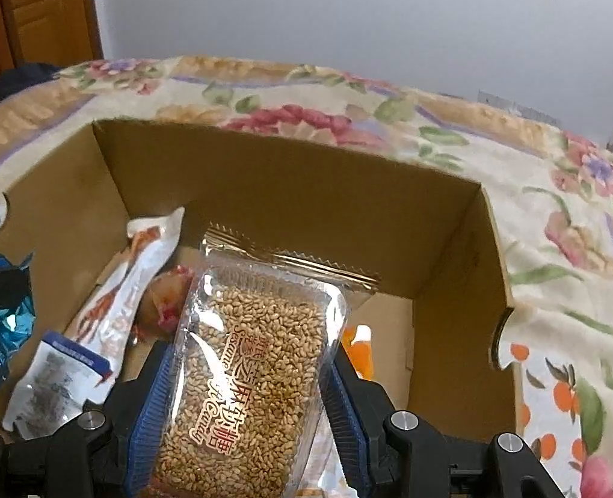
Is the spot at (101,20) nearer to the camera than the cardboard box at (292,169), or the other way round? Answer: the cardboard box at (292,169)
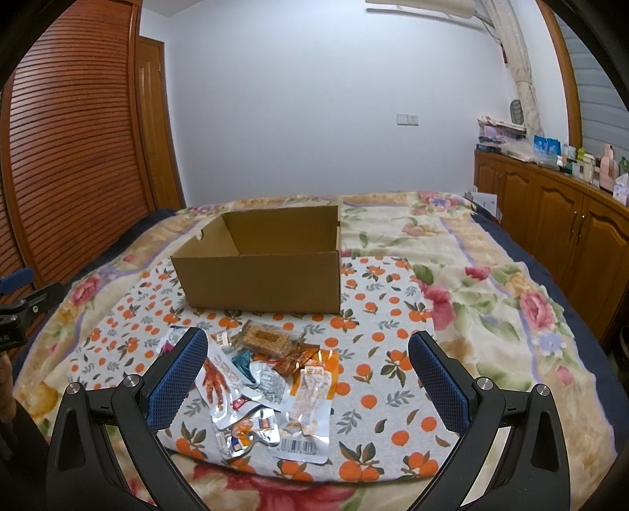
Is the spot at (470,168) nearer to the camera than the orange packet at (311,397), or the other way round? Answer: the orange packet at (311,397)
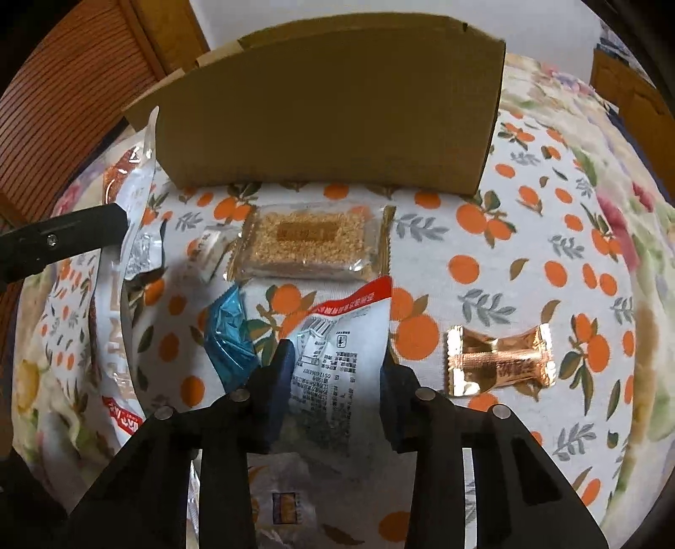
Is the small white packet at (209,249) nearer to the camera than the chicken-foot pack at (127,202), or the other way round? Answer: the chicken-foot pack
